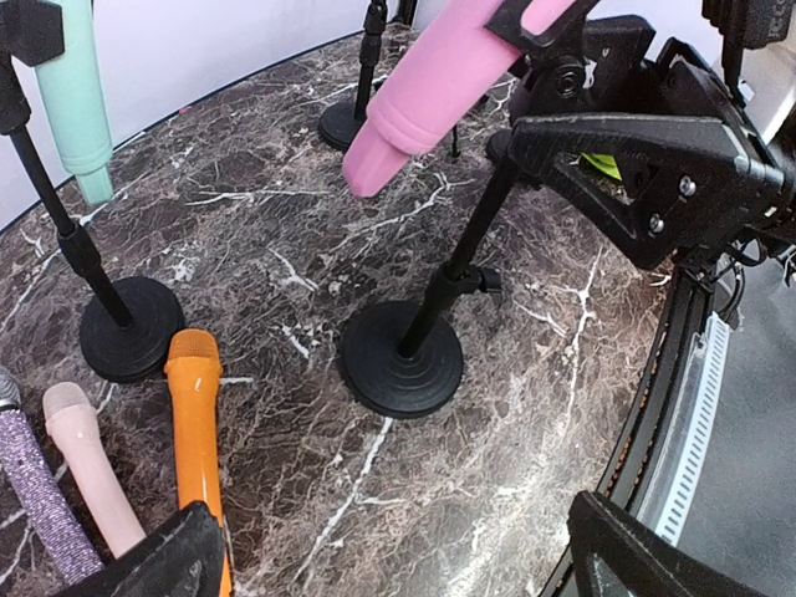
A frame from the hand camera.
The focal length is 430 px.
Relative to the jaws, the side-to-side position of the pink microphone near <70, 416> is 25.7 centimeters to the left.
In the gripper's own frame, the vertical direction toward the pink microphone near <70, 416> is down.
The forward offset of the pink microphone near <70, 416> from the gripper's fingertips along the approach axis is 14.3 centimeters.
